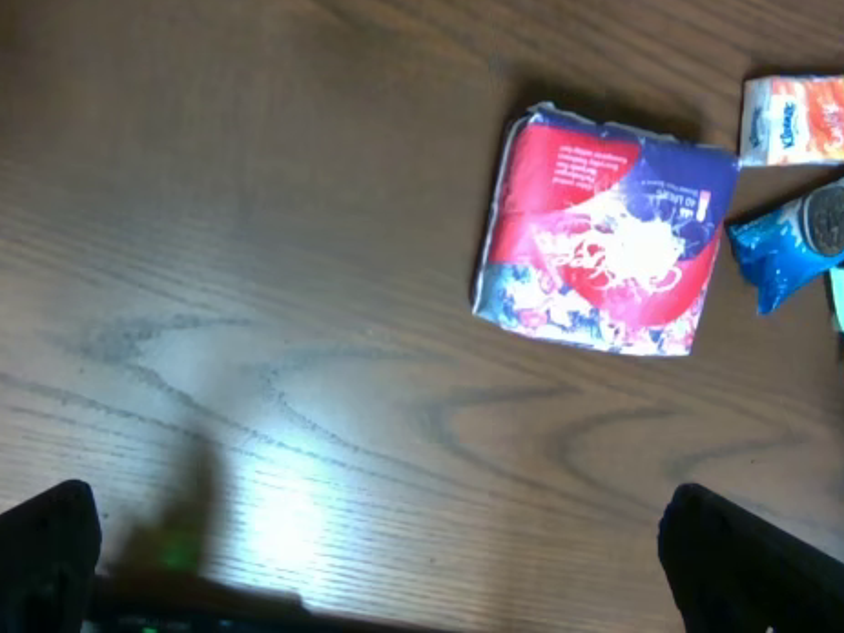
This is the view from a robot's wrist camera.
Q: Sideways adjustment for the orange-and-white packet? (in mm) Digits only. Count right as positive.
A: 261
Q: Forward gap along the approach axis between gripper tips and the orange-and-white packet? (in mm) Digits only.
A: 298
